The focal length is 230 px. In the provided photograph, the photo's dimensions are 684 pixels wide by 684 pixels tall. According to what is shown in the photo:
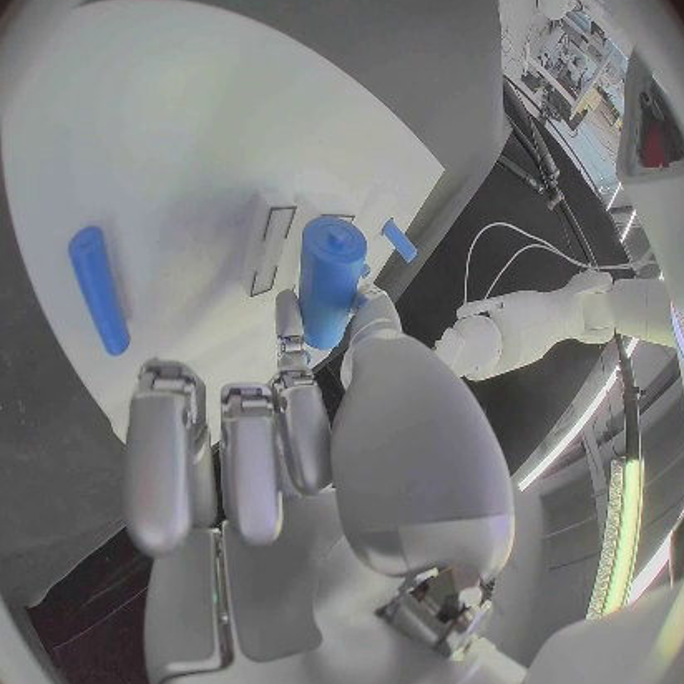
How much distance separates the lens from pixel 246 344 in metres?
0.208

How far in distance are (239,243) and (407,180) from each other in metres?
0.192

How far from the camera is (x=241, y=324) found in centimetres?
18.1

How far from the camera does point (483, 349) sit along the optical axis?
320 millimetres

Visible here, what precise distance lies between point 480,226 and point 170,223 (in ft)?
2.499

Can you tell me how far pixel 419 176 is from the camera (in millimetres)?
235

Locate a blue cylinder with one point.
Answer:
[332, 283]

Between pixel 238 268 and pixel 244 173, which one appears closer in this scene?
pixel 244 173

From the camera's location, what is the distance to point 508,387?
84.7 cm

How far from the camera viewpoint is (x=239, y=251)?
0.420 ft

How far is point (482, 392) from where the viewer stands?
90.8 cm

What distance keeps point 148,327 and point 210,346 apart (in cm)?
6.2

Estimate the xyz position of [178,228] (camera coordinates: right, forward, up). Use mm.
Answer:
(-77, 85, 45)

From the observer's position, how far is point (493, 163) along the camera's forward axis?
1.538ft

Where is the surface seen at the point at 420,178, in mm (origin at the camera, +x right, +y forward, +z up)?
(97, 242, 162)

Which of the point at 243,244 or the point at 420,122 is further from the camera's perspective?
the point at 420,122

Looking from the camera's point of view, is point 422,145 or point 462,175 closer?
point 422,145

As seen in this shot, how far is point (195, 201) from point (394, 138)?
0.156m
